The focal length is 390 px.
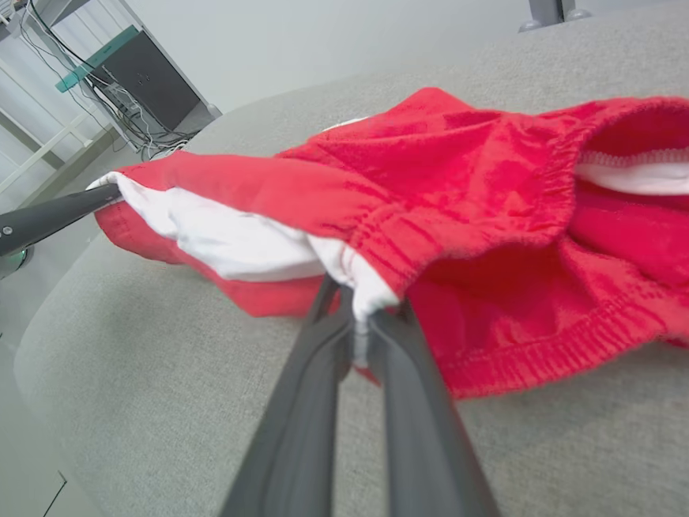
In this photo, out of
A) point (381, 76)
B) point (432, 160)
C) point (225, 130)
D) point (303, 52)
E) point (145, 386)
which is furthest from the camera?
point (303, 52)

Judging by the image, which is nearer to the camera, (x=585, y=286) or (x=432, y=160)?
(x=585, y=286)

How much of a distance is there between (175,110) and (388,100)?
2.221 meters

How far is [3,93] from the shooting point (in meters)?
2.433

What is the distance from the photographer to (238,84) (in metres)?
1.115

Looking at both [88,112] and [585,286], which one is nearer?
[585,286]

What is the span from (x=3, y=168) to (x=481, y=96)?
3234 millimetres

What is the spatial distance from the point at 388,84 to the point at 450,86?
90 millimetres

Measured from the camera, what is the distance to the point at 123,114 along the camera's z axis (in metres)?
2.122

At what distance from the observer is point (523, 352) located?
5.10 inches

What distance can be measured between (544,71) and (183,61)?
117.0 cm

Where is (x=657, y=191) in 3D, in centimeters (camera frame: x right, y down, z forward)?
(12.8, -2.7, 14.9)

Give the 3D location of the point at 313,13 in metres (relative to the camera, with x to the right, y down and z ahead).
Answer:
(-0.065, -0.510, 0.792)

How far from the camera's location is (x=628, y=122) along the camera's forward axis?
142mm

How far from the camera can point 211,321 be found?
270 mm

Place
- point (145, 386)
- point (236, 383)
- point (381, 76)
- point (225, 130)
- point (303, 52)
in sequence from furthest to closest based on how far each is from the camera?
point (303, 52) → point (225, 130) → point (381, 76) → point (145, 386) → point (236, 383)

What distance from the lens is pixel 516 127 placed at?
0.175 meters

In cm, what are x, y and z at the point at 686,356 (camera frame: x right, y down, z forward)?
(11.8, 3.4, 12.6)

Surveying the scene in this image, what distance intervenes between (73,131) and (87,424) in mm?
3149

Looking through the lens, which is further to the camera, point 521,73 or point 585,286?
point 521,73

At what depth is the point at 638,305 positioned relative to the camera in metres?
0.119

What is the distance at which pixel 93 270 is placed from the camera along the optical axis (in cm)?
43.6

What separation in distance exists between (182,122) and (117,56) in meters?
0.440
